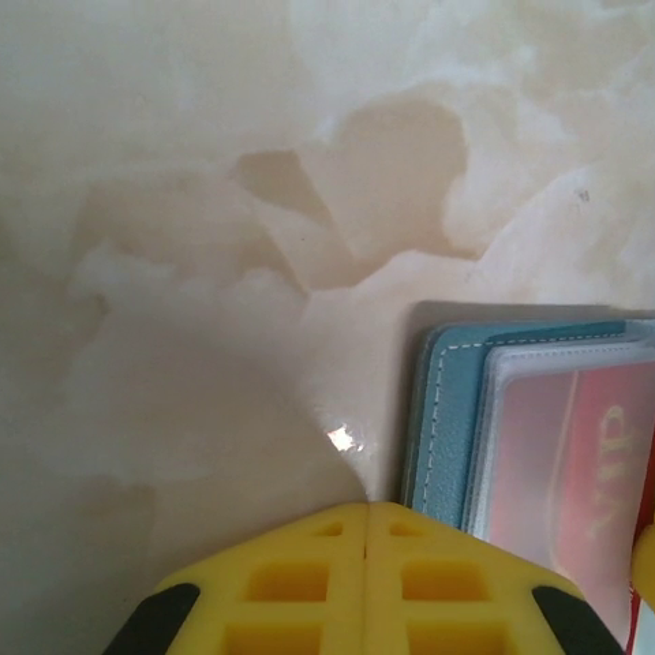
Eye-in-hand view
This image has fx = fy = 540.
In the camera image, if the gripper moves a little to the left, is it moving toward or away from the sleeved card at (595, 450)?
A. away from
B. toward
A
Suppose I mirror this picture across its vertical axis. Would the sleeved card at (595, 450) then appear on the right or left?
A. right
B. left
B
